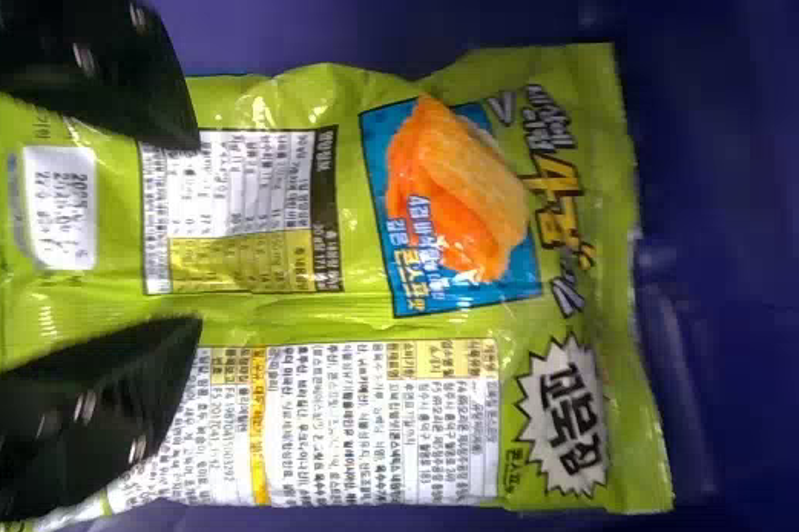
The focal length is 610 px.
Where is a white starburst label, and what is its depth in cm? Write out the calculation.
Pixel: (562, 405)
Edge pixels: (559, 344), (566, 493)
Span in pixels = √((566 − 559)² + (493 − 344)²) = 149 px
Actual span ≈ 5.0 cm
Distance = focal length × actual span ÷ span in pixels = 610 × 5.0 ÷ 149 = 20.5 cm
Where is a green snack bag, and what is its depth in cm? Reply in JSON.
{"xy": [397, 252], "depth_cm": 18.4}
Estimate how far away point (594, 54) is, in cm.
22.3
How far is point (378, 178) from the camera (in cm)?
18.6
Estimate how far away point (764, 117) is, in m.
0.167
